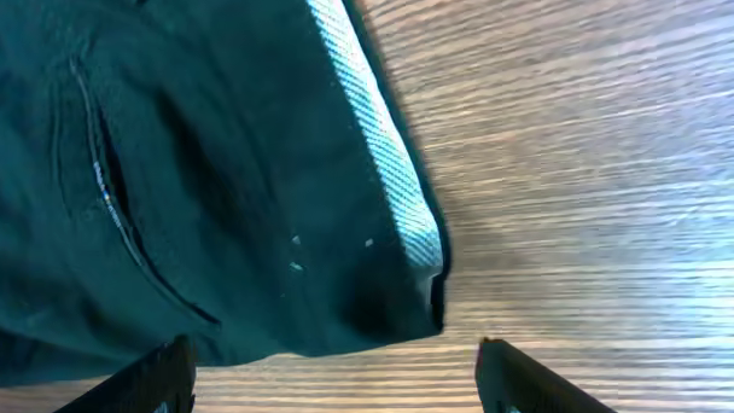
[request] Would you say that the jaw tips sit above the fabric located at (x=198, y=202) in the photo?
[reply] No.
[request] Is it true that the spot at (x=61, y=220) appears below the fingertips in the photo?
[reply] No.
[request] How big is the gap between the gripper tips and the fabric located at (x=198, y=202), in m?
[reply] It measures 0.100 m.
